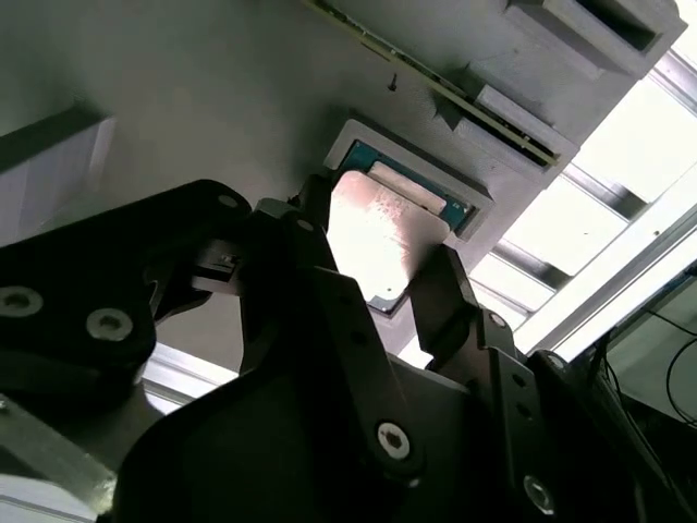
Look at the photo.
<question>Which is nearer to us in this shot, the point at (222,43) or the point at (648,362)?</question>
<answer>the point at (222,43)</answer>
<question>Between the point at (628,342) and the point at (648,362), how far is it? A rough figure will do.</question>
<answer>around 4 inches</answer>
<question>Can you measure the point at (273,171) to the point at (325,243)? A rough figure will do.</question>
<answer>around 2 inches</answer>
